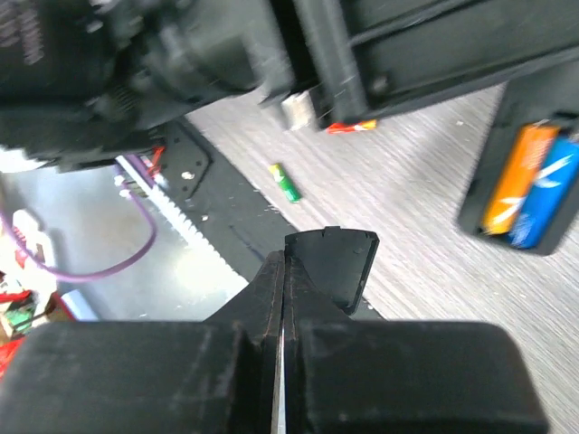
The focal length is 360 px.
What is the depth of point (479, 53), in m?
0.098
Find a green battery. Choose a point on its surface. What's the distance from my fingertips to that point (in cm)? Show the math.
Where the fingertips would meet: at (284, 259), depth ≈ 14.9 cm
Green battery: at (280, 176), depth ≈ 34.8 cm
Forward = object depth − fingertip depth = 34.8 − 14.9 = 19.9 cm
Right of the fingertips ≈ -0.7 cm
Down from the fingertips ≈ -5.7 cm
Total distance = √(forward² + right² + down²) = √(19.9² + (-0.7)² + (-5.7)²) = 20.7 cm
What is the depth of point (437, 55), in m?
0.103
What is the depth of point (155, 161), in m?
0.430
